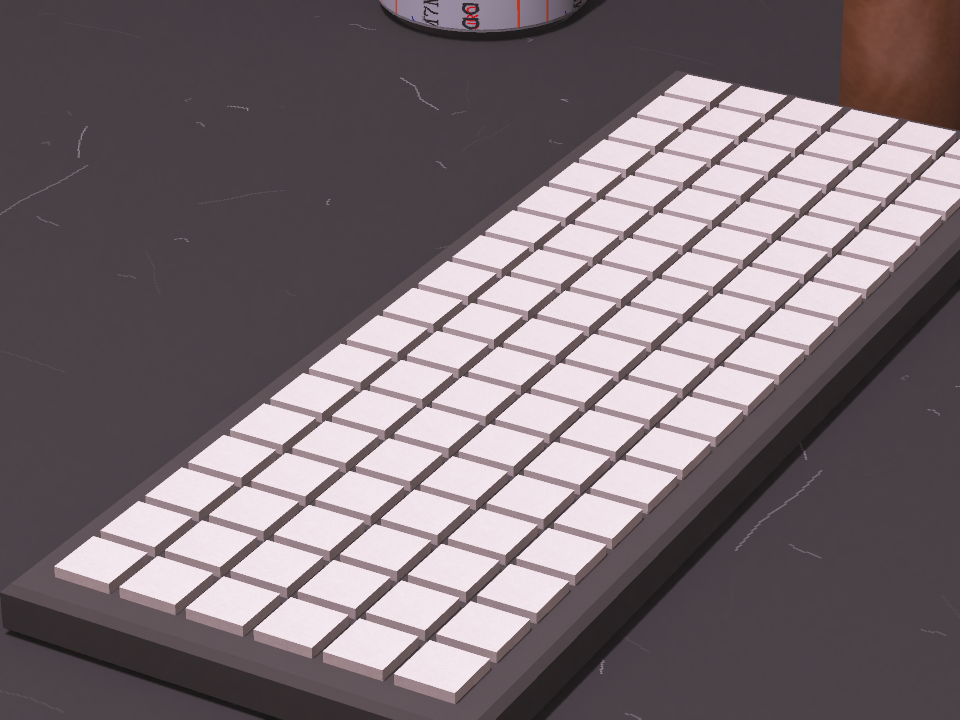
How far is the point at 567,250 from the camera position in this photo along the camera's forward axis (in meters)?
0.93

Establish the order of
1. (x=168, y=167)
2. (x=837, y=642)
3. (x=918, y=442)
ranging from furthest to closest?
1. (x=168, y=167)
2. (x=918, y=442)
3. (x=837, y=642)

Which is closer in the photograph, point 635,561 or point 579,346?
point 635,561

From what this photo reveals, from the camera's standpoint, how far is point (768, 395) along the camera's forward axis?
86.1cm

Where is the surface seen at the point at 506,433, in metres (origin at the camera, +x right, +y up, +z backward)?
(0.007, -0.019, -0.838)

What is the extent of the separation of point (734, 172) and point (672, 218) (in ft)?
0.12

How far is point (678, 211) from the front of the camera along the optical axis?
953 mm

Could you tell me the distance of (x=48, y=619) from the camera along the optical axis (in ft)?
2.55

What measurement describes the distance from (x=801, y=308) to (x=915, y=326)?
0.04 m

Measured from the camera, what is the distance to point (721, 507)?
2.705ft

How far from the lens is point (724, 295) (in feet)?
2.97

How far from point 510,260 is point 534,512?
13.9 centimetres

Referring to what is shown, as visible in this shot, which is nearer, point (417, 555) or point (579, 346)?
point (417, 555)

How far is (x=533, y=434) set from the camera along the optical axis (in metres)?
0.84

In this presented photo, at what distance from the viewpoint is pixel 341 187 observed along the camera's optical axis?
100.9cm

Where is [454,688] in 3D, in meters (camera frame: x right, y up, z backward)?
(-0.006, -0.074, -0.736)

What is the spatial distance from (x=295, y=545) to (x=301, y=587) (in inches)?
0.66

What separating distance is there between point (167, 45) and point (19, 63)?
51mm

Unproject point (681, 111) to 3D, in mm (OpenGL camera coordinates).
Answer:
(63, 77, -1016)

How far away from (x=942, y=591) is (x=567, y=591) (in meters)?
0.10

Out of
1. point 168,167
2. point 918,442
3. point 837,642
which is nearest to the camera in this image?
point 837,642

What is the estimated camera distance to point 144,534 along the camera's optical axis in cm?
79.6
